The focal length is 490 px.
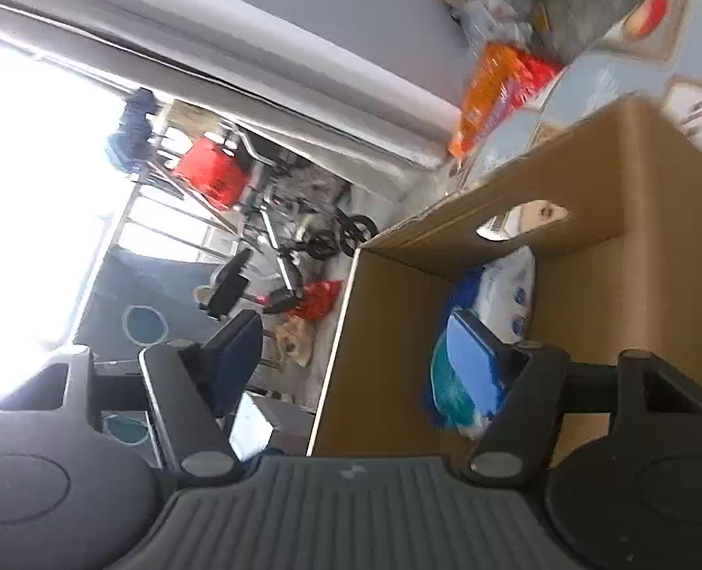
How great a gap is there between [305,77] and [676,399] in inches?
74.85

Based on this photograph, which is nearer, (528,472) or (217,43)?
(528,472)

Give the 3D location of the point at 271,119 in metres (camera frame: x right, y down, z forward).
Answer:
(-0.321, -0.661, 1.872)

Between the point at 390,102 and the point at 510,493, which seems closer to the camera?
the point at 510,493

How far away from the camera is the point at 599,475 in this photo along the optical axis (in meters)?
0.056

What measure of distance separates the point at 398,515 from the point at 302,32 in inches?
69.07

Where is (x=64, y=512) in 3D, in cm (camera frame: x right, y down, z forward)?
(-3.5, 3.0, 4.9)

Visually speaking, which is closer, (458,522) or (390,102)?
(458,522)

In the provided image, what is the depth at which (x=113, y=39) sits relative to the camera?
159.3 cm

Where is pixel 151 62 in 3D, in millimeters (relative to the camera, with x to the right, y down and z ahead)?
(-806, -859, 1689)

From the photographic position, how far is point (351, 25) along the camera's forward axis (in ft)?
5.276

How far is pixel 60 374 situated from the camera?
0.079m

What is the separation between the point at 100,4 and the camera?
4.890ft

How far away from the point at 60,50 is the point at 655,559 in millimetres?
2146

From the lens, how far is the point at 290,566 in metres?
0.047

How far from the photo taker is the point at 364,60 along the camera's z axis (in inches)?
64.21

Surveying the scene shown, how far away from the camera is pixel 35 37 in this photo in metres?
1.492

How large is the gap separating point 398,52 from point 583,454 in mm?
1856

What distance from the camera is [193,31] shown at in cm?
161.5

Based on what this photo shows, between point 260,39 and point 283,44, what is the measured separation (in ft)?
0.296

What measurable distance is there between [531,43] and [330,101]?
0.797 m
